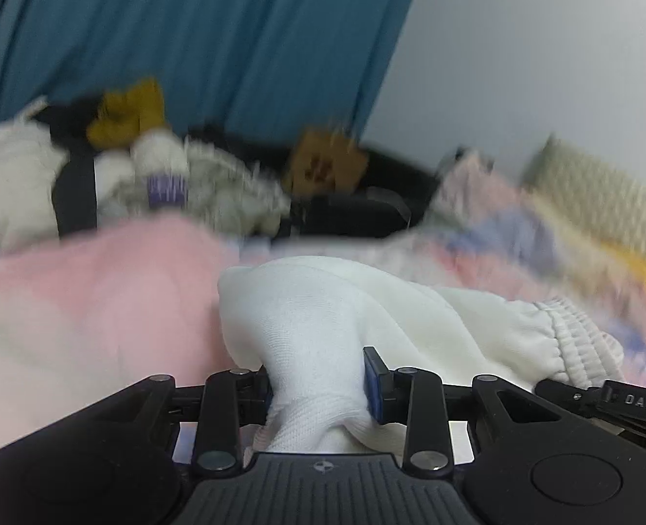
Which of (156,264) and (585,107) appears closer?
(156,264)

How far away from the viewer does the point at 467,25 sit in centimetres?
137.5

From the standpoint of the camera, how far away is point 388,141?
5.923 ft

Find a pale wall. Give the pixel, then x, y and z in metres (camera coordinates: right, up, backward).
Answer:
[563, 49], at (1.006, 0.894, -1.086)

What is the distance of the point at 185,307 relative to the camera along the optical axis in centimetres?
35.3

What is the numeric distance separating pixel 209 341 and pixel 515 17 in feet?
5.790

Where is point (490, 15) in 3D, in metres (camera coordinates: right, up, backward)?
(0.780, 1.153, -1.283)

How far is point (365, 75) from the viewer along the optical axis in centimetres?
172.6

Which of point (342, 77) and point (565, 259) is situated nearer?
point (565, 259)

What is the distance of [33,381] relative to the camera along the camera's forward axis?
0.220 m

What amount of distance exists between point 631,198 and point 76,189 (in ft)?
5.351

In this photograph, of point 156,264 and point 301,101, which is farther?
point 301,101

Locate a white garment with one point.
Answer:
(345, 317)

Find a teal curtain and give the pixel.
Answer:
[199,26]

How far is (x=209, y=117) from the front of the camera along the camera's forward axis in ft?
4.514

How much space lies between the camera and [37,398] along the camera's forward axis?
211 millimetres

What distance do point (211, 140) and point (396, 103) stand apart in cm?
106.4

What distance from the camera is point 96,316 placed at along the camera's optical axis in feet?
0.996

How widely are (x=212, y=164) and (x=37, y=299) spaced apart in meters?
0.760

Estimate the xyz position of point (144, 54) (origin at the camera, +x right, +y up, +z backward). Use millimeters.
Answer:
(-654, 769, -1069)

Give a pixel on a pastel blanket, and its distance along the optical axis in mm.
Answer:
(52,317), 278 mm
